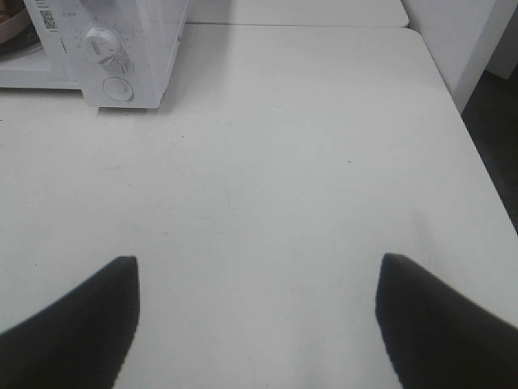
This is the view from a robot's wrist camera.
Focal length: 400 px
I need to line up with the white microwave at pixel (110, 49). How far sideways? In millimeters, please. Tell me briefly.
For the white microwave: 153 millimetres left.
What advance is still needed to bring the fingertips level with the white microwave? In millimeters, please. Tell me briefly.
About 361 millimetres along the axis.
